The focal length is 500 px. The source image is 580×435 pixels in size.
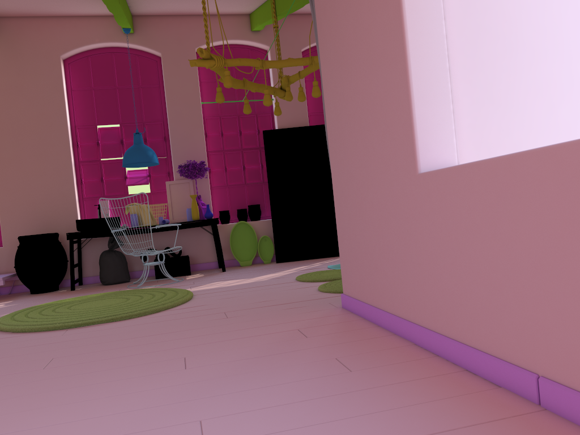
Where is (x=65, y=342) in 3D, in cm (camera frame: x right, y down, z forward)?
(-166, 88, 373)

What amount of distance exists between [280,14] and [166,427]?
5627 millimetres

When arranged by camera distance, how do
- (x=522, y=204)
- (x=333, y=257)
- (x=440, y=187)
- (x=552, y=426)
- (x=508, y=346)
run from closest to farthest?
(x=552, y=426) → (x=522, y=204) → (x=508, y=346) → (x=440, y=187) → (x=333, y=257)

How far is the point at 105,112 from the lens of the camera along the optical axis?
26.4 feet

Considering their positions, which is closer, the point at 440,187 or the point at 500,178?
the point at 500,178

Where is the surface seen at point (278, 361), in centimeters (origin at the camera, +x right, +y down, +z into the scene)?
(-6, 75, 271)

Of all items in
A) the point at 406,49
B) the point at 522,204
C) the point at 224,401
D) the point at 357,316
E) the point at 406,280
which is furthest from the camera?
the point at 357,316

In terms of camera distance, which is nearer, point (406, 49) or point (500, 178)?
point (500, 178)

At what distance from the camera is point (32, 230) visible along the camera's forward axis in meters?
7.59

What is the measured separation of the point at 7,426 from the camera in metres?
2.16

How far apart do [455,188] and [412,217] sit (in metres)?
0.47

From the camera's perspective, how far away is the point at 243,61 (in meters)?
5.24

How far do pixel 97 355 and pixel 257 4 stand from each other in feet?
19.1

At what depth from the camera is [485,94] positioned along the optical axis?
9.01 feet

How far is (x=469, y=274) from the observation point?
2204 millimetres

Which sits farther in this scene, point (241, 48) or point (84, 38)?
point (241, 48)

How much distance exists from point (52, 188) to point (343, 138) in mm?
5703

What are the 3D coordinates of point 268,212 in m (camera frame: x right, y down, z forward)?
(-0.37, -0.18, 8.62)

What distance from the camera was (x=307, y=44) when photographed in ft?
28.1

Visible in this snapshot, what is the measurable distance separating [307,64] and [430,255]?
3487 millimetres

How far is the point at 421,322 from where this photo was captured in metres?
2.71

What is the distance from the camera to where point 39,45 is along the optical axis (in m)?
7.62

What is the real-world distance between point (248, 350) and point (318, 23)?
2513 millimetres
